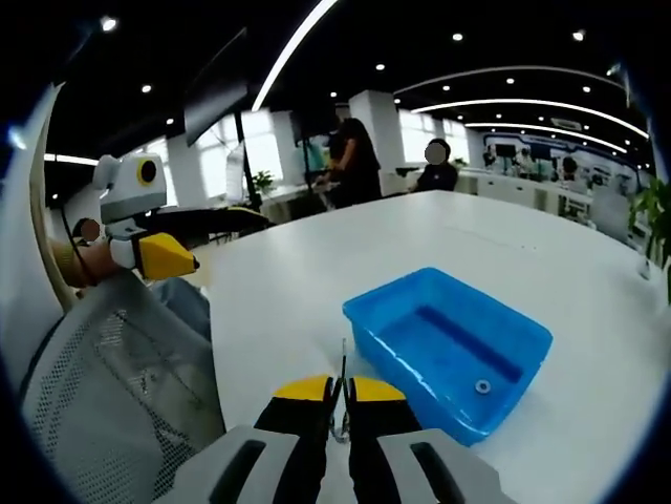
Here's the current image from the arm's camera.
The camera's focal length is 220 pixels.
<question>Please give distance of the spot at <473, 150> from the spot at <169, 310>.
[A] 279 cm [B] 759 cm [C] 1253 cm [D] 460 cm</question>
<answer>[B] 759 cm</answer>
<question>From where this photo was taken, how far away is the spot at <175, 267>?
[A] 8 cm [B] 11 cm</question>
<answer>[B] 11 cm</answer>
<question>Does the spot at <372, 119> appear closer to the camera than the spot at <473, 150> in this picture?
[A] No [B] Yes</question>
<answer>[B] Yes</answer>
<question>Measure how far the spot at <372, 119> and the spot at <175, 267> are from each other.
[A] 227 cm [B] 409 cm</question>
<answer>[B] 409 cm</answer>
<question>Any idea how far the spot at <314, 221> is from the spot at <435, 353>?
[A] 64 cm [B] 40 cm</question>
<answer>[A] 64 cm</answer>
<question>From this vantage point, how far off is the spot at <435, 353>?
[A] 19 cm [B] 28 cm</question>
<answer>[A] 19 cm</answer>
